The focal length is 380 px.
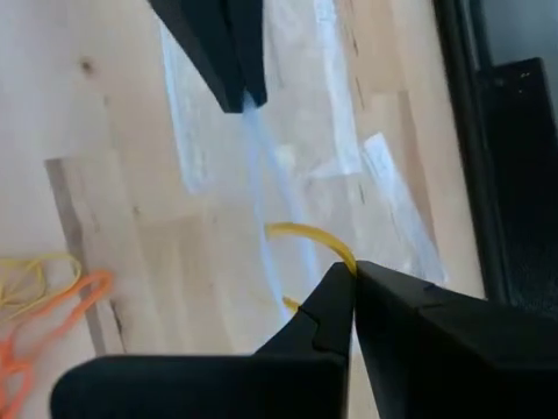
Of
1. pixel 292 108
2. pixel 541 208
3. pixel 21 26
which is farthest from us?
pixel 541 208

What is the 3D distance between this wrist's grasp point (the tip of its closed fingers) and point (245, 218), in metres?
0.200

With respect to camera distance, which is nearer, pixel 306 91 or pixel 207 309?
pixel 207 309

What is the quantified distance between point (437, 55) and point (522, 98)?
1.185 feet

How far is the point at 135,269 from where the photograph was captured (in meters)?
0.275

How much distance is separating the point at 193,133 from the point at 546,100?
664 mm

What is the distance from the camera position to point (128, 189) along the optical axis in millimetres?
275

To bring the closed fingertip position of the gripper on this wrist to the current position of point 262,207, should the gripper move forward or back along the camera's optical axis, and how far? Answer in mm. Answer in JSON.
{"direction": "forward", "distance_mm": 198}

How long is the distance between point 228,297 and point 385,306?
0.235 meters

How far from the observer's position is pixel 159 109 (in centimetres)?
28.3

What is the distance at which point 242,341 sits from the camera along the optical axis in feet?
0.979

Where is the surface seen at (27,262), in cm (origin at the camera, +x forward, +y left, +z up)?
(25.5, 16.1, -3.4)

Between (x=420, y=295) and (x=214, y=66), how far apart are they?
0.074m

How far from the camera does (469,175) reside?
0.374 meters

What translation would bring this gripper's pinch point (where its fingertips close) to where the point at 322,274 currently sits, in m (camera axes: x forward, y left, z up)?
(0.215, -0.017, -0.037)

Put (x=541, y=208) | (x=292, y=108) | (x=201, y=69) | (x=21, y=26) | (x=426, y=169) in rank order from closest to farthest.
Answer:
1. (x=201, y=69)
2. (x=21, y=26)
3. (x=292, y=108)
4. (x=426, y=169)
5. (x=541, y=208)

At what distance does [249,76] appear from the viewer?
0.101 m

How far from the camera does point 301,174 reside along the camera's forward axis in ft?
1.043

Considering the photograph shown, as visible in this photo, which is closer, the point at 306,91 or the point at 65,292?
the point at 65,292

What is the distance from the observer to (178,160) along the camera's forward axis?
286 millimetres

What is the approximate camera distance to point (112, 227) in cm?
27.1

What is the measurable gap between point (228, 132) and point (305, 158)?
6.7 centimetres

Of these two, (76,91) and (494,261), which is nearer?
(76,91)

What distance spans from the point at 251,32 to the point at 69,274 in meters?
0.229

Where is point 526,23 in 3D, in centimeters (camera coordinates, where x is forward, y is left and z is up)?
(141.1, -98.9, 74.4)

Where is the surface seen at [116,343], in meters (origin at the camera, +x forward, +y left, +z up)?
(0.270, 0.112, -0.093)

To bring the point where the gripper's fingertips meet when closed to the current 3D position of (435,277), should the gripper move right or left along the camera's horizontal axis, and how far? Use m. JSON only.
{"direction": "right", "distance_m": 0.136}
